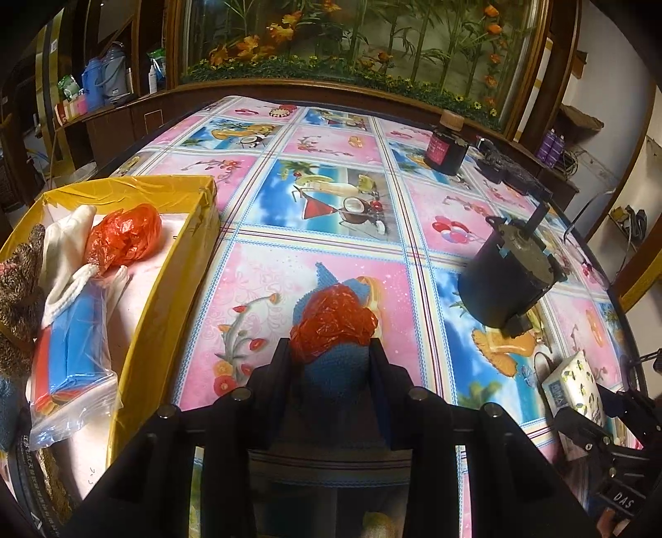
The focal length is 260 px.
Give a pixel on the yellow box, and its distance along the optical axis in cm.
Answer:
[202, 215], 13.9 cm

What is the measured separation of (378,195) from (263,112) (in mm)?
343

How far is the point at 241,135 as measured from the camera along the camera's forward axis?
318 mm

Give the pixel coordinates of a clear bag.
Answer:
[70,351]

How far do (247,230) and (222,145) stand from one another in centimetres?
19.4

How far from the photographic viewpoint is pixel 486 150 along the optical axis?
43.8cm

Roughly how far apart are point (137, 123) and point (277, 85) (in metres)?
0.766

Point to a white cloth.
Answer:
(66, 240)

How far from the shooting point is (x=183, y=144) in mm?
274

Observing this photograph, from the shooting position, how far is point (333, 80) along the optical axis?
93.4 centimetres

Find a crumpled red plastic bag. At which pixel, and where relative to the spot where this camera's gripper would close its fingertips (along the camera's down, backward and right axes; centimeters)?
[333,320], offset (-1.7, 2.4, 0.2)

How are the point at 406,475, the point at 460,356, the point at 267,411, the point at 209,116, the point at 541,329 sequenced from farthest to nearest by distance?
1. the point at 209,116
2. the point at 541,329
3. the point at 460,356
4. the point at 406,475
5. the point at 267,411

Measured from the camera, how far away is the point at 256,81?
874 mm

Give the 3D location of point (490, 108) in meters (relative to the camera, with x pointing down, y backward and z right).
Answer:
(-0.908, -0.923, 0.854)

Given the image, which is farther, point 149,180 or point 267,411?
point 149,180

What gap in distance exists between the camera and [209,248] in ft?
0.508

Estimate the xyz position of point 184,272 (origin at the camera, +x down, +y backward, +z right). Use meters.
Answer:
(-0.003, -0.121, -0.078)

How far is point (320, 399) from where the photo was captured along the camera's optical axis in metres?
0.095

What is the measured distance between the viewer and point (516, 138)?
1068 millimetres

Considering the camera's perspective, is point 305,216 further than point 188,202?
Yes

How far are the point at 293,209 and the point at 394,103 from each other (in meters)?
1.104
